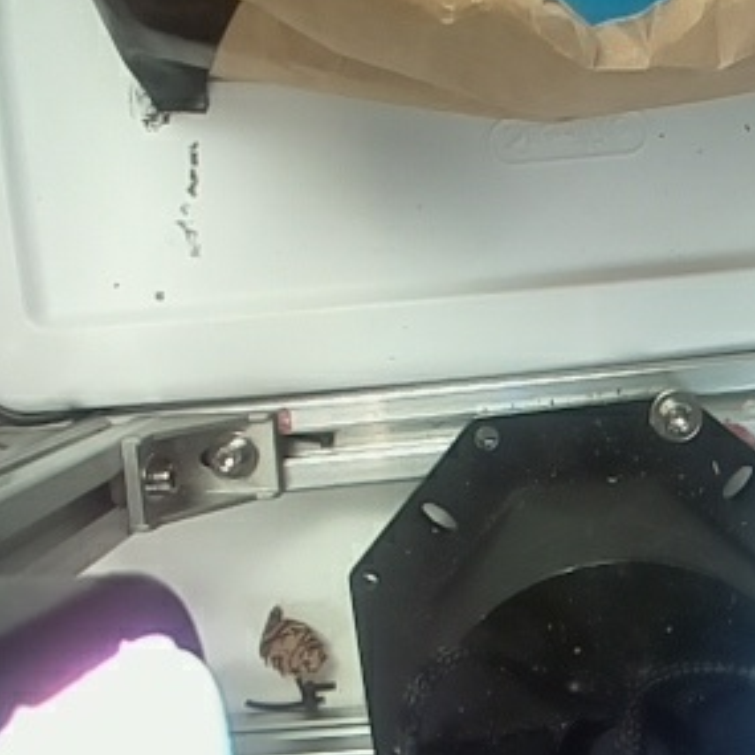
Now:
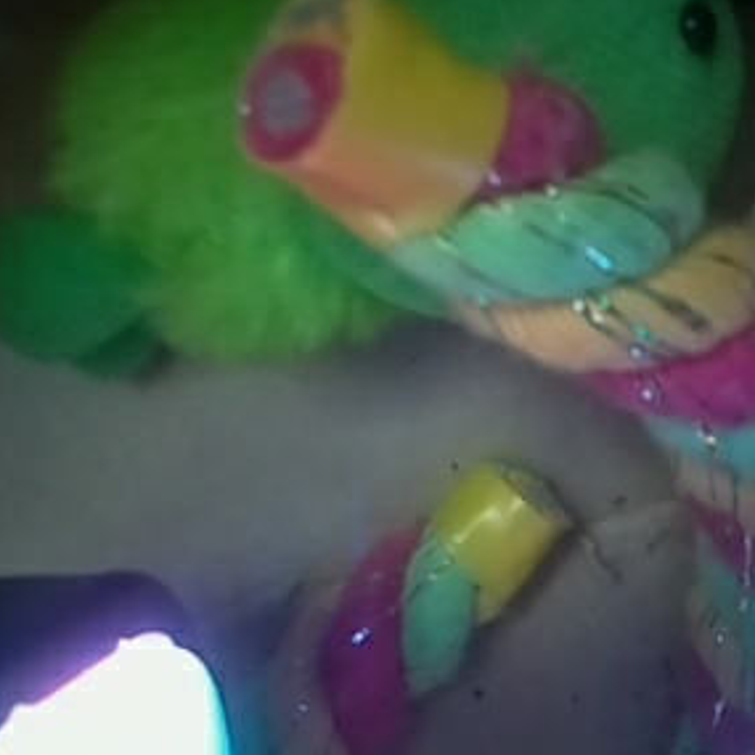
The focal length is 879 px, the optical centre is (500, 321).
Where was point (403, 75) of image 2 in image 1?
out of view
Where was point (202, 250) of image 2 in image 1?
out of view
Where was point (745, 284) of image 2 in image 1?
out of view
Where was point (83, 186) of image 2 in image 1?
out of view
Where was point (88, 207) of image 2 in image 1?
out of view
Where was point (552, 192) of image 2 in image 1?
out of view
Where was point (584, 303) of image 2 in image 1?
out of view
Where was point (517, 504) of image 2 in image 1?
out of view
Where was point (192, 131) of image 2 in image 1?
out of view
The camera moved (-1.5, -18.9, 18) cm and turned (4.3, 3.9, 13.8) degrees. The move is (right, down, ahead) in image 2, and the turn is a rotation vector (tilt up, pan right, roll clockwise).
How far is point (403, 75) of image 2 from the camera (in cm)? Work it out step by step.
Match in image 1: out of view, so can't triangulate
Depth ≈ 4.8 cm
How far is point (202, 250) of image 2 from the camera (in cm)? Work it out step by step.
Match in image 1: out of view, so can't triangulate
Depth ≈ 7.3 cm
